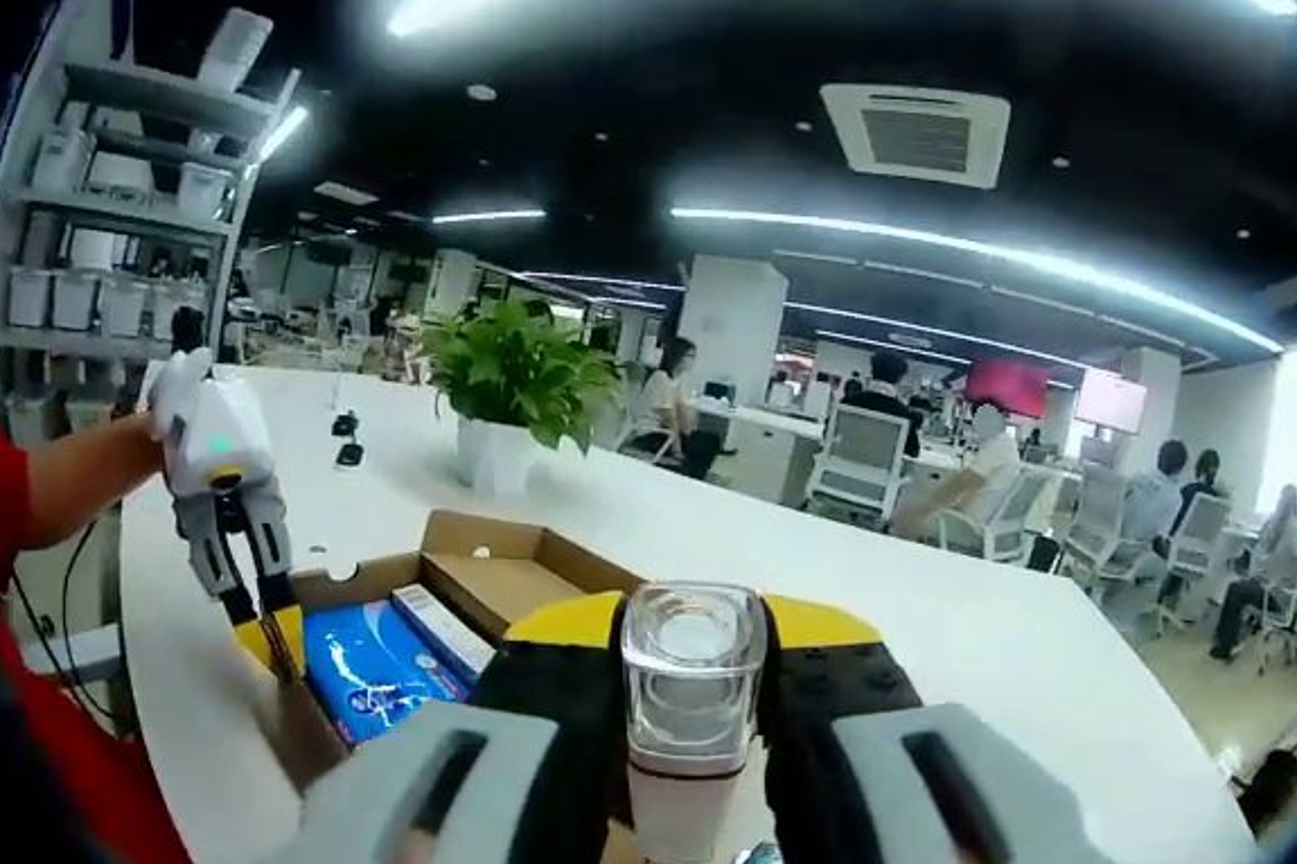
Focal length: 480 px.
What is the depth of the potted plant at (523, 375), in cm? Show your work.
Physical span: about 24.8 cm
Edge pixels: (502, 302), (544, 445)
Apparent span = sqrt((544 - 502)^2 + (445 - 302)^2) = 149 px
Distance from the camera = focal length * physical span / apparent span = 480 * 24.8 / 149 = 79.9 cm
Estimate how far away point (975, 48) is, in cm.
135.2
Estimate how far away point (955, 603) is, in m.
0.635
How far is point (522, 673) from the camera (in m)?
0.069
